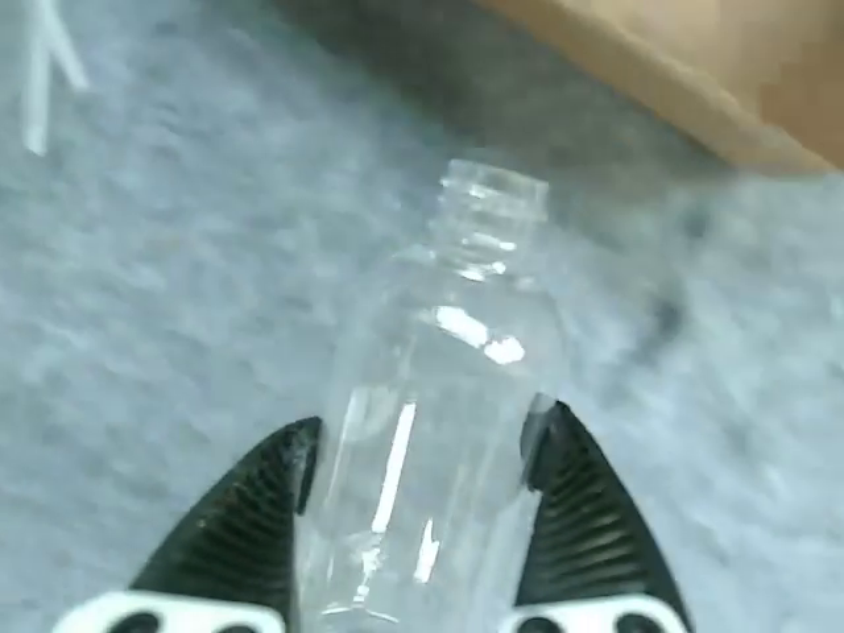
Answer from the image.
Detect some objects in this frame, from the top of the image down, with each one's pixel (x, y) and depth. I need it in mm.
- white plastic strip: [49, 40]; 136 mm
- cardboard box: [760, 83]; 134 mm

